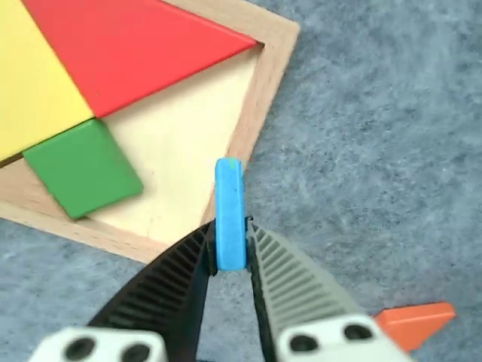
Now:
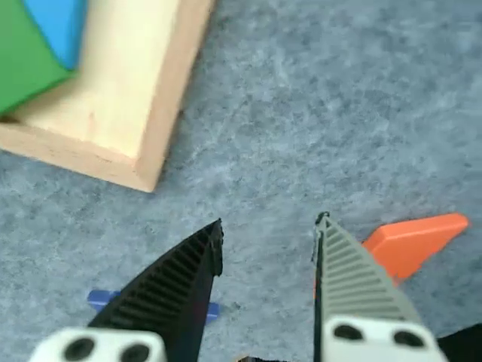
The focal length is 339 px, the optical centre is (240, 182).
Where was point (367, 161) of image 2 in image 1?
[373, 260]
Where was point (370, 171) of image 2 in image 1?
[375, 267]
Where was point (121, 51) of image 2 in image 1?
[182, 174]
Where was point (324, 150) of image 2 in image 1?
[339, 250]
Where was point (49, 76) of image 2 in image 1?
[126, 194]
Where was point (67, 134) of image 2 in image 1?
[131, 230]
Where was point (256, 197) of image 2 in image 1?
hidden
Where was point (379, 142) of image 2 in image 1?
[383, 246]
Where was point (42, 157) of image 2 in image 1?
[110, 248]
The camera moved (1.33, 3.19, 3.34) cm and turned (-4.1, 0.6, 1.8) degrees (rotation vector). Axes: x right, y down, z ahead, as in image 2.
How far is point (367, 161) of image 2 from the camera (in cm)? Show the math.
Same point in image 1: (373, 260)
Lens distortion: small
Without the rotation = (373, 260) rotated by (4.1, -0.6, -1.8) degrees = (369, 231)
Parallax in y = 231 - 161 = 70 px
Pixels from centre = 231 - 182 = 49 px
Depth = (focal length * move down - pixels from centre * move ahead) / parallax = (339 * 3.19 - 49 * 3.34) / 70 = (1081.41 - 163.66) / 70 = 917.75 / 70 = 13.1 cm
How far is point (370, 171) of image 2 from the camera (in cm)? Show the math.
Same point in image 1: (375, 267)
Lens distortion: small
Without the rotation = (375, 267) rotated by (4.1, -0.6, -1.8) degrees = (371, 237)
Parallax in y = 237 - 171 = 66 px
Pixels from centre = 237 - 182 = 55 px
Depth = (focal length * move down - pixels from centre * move ahead) / parallax = (339 * 3.19 - 55 * 3.34) / 66 = (1081.41 - 183.7) / 66 = 897.71 / 66 = 13.6 cm
